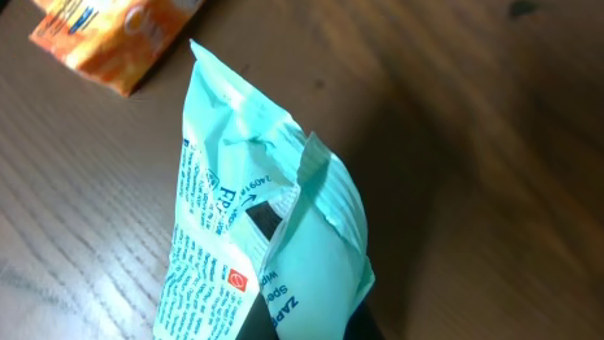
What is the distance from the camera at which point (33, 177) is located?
211mm

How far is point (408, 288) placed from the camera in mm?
205

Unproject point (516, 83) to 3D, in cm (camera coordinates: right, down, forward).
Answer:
(10.8, -4.4, 21.1)

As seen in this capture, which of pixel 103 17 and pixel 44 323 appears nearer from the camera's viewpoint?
pixel 103 17

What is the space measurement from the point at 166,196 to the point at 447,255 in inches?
5.56

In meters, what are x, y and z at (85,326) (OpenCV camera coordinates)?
(-0.106, 0.077, 0.206)

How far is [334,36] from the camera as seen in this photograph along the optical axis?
21.4 centimetres

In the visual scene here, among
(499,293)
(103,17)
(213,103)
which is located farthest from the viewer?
(499,293)

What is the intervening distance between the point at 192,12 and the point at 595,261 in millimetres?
232

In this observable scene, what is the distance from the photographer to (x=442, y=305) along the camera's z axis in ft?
0.671

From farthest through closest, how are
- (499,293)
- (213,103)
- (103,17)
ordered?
(499,293), (103,17), (213,103)

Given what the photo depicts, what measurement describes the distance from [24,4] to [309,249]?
0.227 metres

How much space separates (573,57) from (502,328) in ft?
0.461

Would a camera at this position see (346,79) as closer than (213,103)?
No

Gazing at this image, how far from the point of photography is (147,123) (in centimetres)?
21.3

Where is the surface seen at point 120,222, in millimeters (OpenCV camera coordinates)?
(-90, 26, 209)

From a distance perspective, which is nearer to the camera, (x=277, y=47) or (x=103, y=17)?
(x=103, y=17)

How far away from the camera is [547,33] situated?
0.213 m

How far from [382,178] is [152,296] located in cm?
12.7

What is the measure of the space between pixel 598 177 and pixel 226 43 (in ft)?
0.650

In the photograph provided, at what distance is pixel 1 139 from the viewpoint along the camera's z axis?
21.3 cm

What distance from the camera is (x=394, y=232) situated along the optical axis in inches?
8.16

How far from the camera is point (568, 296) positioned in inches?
8.03
